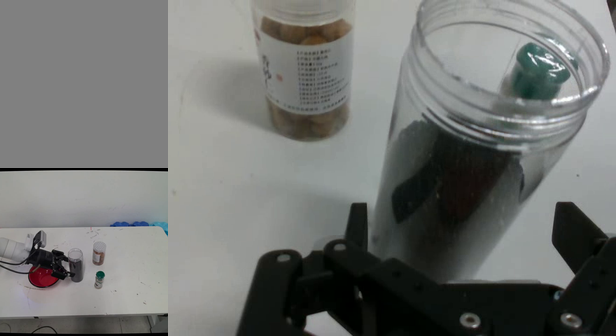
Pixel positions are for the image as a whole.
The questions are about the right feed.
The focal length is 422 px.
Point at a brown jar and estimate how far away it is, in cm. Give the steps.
Location: (304, 63)
Edges: (262, 70), (351, 70)
Apparent span = 351 − 262 = 89 px
True span ≈ 5.9 cm
Distance = focal length × true span ÷ apparent span = 422 × 5.9 ÷ 89 = 28.0 cm
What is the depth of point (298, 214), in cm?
28.7
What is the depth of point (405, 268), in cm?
11.5
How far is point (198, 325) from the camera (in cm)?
23.9
